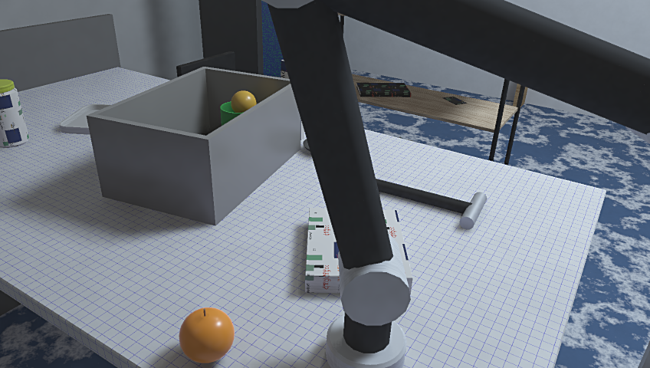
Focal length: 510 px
Using depth, how far is the ball near (242, 101) from point (14, 39) (m)? A rough figure will do.
0.86 m
distance from camera to the ball near (242, 101) (m)? A rough figure will do.
1.13 m
What distance separates the hammer near (438, 201) from the camera (m)? A rough figure will do.
1.00 m
Measure how far point (471, 271) and point (349, 203) are from each other. In m, please. A rough figure will do.
0.39 m
